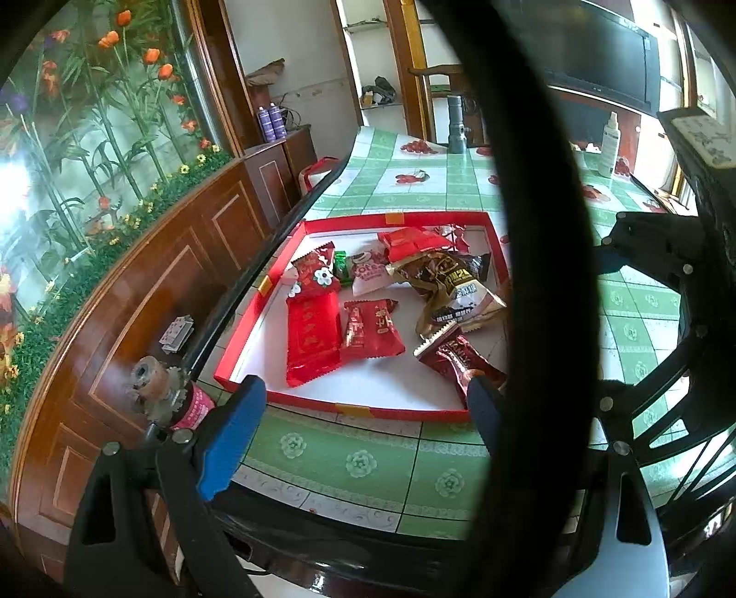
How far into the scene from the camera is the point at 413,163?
57.9 cm

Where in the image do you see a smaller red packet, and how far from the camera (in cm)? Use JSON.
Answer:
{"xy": [370, 329], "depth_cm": 24.0}

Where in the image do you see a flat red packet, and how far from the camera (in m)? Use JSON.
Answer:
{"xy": [313, 340], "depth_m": 0.246}

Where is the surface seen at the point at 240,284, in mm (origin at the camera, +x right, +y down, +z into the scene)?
(-167, -26, 355)

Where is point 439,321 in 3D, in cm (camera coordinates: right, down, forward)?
(6.2, 1.5, 23.0)

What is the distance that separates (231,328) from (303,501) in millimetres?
211

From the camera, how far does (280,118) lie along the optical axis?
127.0 centimetres

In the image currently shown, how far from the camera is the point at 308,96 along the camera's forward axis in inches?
54.83

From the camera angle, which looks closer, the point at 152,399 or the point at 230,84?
the point at 152,399

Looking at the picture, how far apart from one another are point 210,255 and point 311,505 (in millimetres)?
1134

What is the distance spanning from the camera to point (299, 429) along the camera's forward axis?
0.212 m

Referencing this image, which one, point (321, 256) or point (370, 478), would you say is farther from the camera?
point (321, 256)

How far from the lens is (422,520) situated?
0.143 m

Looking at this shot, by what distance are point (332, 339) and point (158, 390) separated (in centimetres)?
15.4

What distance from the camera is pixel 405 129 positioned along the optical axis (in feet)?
4.542

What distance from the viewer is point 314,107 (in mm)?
1445

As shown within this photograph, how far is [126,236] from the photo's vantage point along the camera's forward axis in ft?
2.204

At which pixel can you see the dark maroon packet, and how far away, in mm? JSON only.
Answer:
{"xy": [460, 361], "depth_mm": 206}

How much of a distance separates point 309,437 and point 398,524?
0.099m
